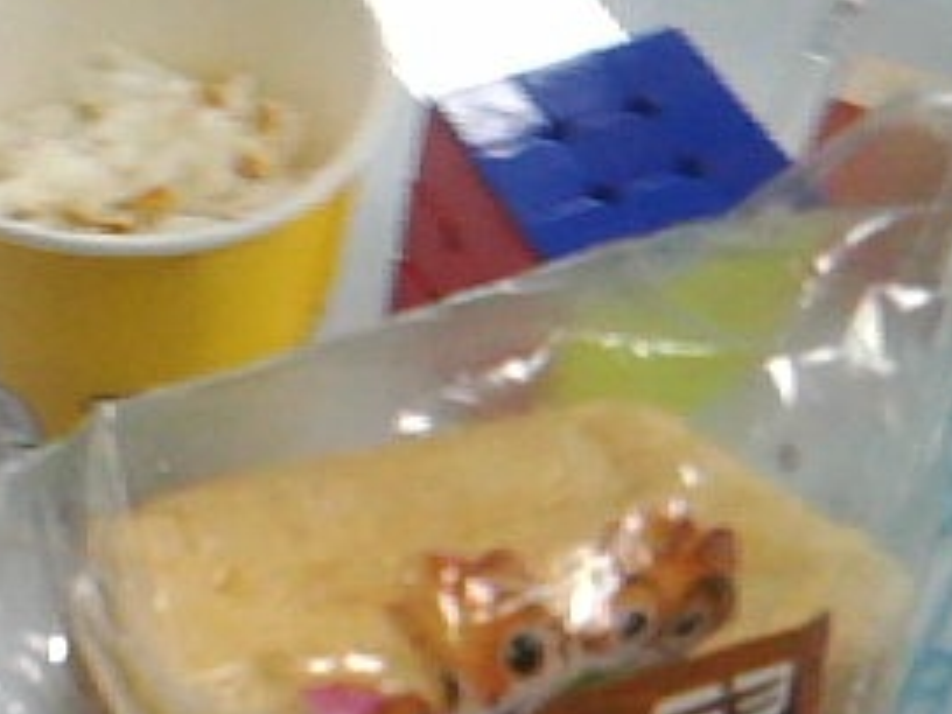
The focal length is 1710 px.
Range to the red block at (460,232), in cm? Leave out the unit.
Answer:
52.1
